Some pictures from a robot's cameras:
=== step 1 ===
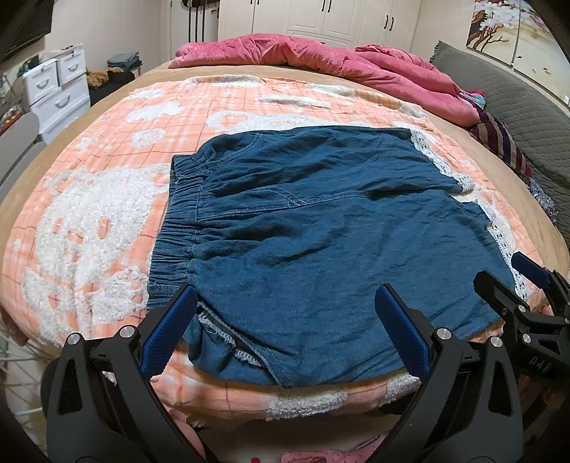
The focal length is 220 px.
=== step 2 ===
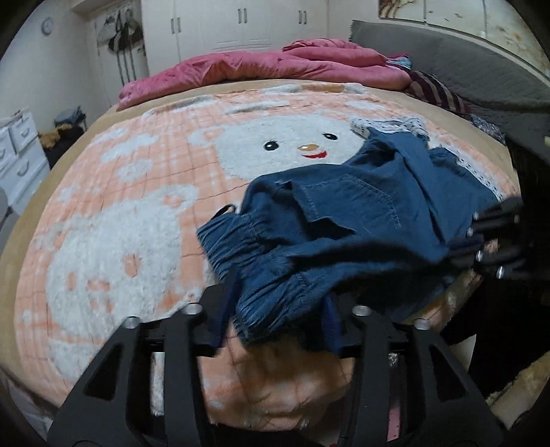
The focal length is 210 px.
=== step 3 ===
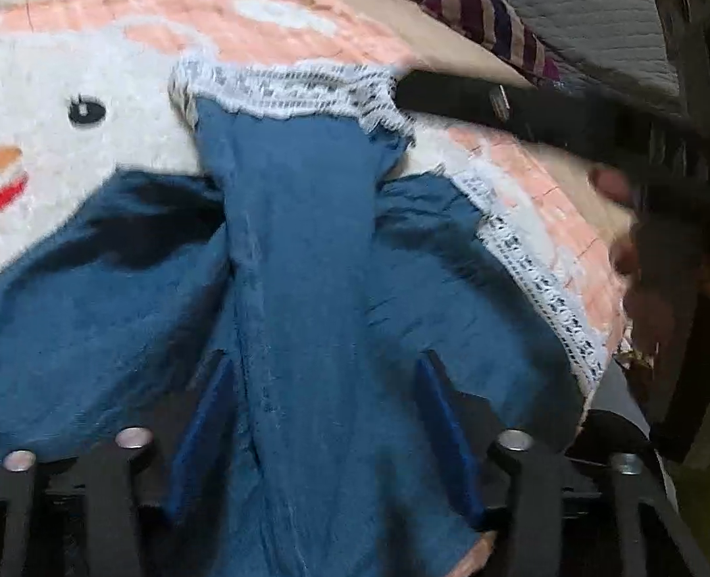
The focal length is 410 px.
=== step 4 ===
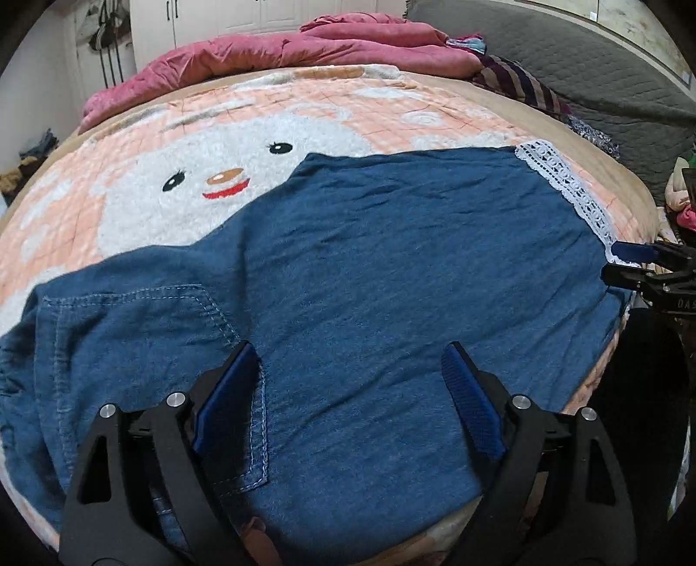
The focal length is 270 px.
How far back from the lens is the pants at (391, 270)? 5.5 inches.
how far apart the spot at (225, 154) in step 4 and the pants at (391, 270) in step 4 8.8 inches.
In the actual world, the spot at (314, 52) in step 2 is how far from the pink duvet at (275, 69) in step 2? 15.9 inches.
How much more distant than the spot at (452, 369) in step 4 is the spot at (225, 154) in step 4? 5.7 inches.
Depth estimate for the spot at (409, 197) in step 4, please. 6.9 inches.
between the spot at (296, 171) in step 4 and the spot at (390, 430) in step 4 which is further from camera The spot at (296, 171) in step 4.
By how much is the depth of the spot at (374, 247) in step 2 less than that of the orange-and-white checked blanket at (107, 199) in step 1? 2.9 inches.
